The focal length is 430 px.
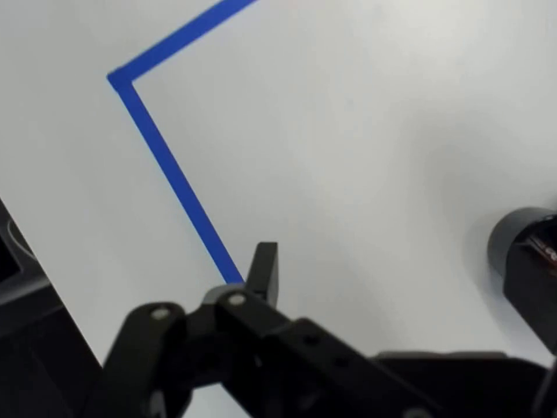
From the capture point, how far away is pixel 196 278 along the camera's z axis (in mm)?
581

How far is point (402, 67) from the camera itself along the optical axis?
0.48 meters

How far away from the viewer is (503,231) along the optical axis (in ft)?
1.42

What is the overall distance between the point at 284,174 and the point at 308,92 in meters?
0.10

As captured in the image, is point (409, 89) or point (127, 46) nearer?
point (409, 89)

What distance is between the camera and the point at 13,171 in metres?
0.63

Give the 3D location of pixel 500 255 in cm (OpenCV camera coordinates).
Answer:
(23.9, 5.0, 44.2)

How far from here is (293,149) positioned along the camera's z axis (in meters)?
0.52

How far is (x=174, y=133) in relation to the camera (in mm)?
559

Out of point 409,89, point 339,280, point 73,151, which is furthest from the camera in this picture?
point 73,151

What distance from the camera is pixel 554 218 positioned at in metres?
0.38

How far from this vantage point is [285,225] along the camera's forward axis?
54.1 centimetres

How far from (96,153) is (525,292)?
1.862 ft

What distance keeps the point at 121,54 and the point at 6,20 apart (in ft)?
0.57

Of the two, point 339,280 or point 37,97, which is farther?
point 37,97

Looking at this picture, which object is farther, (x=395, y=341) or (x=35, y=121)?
(x=35, y=121)

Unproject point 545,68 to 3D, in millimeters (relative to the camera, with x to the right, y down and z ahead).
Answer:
(289, -152, 441)

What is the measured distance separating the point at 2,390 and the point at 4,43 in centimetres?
163.6

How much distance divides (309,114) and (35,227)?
424 millimetres

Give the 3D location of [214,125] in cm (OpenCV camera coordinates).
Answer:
(-7.9, -10.5, 54.4)

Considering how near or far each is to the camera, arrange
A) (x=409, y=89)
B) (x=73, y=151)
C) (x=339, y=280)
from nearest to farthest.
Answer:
(x=409, y=89) < (x=339, y=280) < (x=73, y=151)

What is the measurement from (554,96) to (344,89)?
22.9cm

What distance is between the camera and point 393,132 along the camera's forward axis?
491 millimetres
